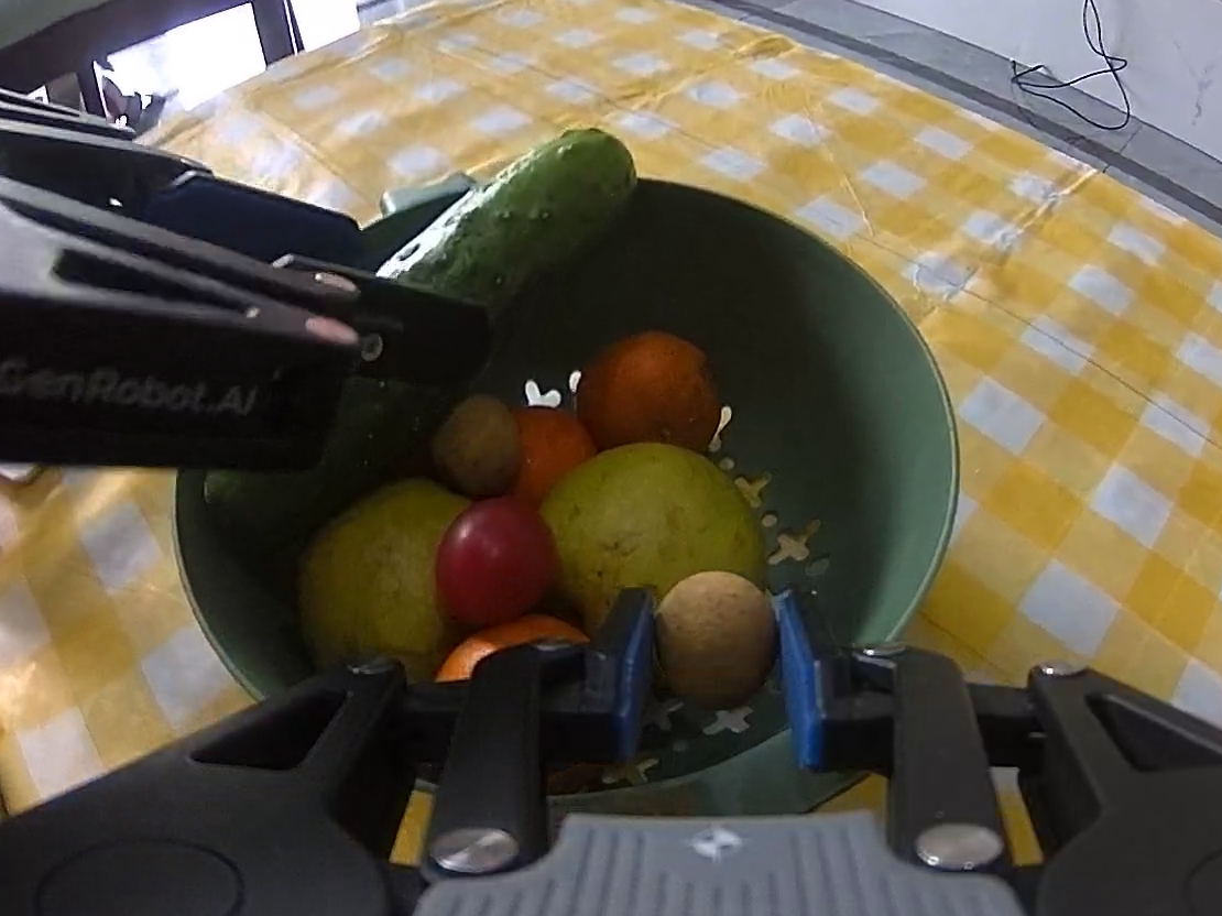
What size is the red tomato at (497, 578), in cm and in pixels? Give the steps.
True size: about 2.8 cm
Opposite edges: (482, 500), (506, 623)
Size in pixels = sqrt((506 - 482)^2 + (623 - 500)^2) = 125 px
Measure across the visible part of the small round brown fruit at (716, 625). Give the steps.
True size: about 2.5 cm
Opposite edges: (716, 570), (716, 709)
Size in pixels = 709 - 570 = 139 px
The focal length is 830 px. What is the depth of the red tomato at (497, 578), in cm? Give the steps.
Depth = focal length * true size / size in pixels = 830 * 2.8 / 125 = 18.6 cm
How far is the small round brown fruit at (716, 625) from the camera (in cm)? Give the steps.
Depth = focal length * true size / size in pixels = 830 * 2.5 / 139 = 14.9 cm
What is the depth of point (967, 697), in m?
0.086
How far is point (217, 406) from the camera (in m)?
0.077
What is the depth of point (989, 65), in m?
1.469
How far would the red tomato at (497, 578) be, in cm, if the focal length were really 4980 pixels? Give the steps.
Depth = focal length * true size / size in pixels = 4980 * 2.8 / 125 = 111.6 cm
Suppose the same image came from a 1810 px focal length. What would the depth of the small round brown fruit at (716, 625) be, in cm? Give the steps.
Depth = focal length * true size / size in pixels = 1810 * 2.5 / 139 = 32.6 cm
